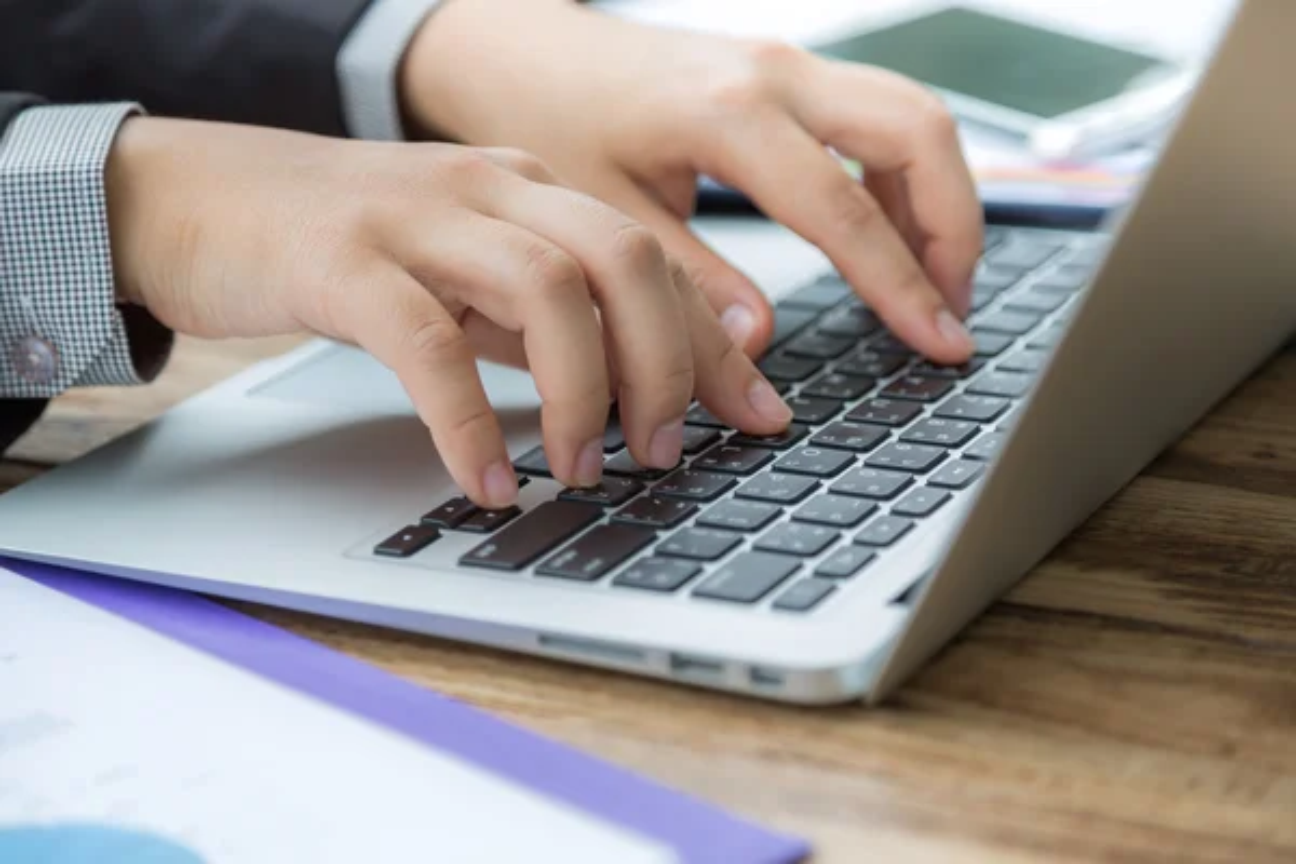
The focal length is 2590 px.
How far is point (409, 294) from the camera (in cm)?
77.2
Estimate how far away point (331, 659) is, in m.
0.696
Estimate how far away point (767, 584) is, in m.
0.680
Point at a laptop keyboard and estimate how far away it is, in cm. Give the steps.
Pixel: (802, 469)
Edges: (374, 554), (1100, 255)
Size in pixels = √((1100 − 374)² + (554 − 255)²) = 785 px
Actual size ≈ 23.0 cm
Distance from the camera = focal length × actual size / size in pixels = 2590 × 23.0 / 785 = 75.9 cm
